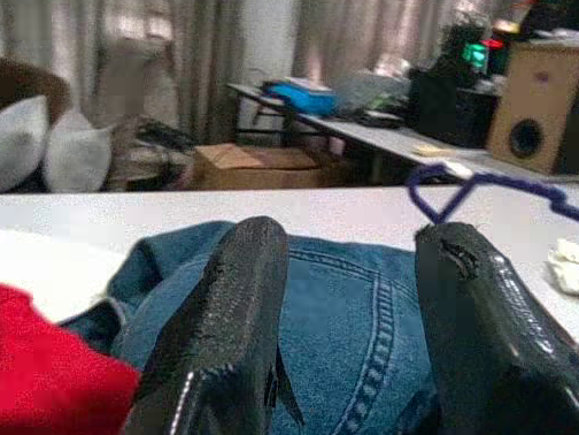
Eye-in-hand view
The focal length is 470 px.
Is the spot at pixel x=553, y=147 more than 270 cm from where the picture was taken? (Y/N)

N.

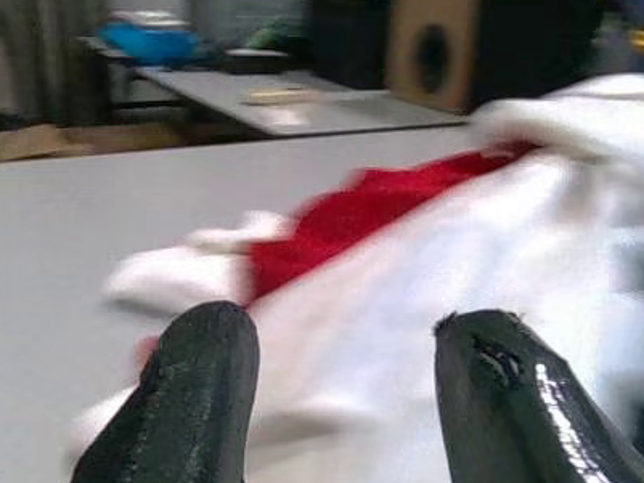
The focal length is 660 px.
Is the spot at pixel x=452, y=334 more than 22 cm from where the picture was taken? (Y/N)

N.

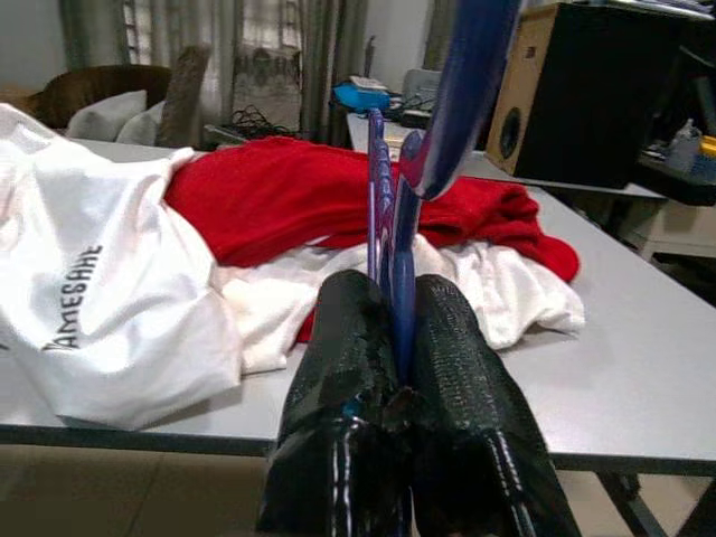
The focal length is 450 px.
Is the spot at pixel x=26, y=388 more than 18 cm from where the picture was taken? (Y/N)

Y.

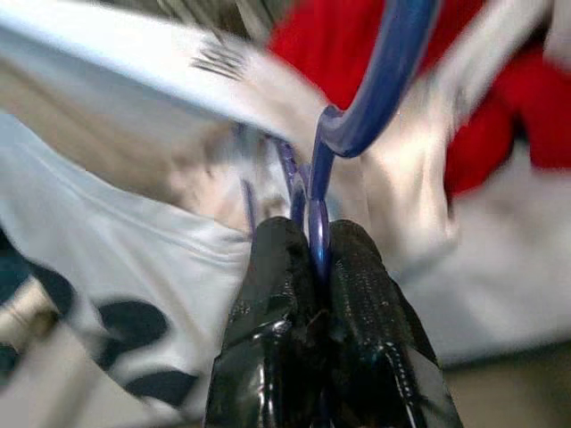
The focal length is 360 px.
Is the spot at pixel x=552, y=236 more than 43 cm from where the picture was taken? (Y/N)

N.

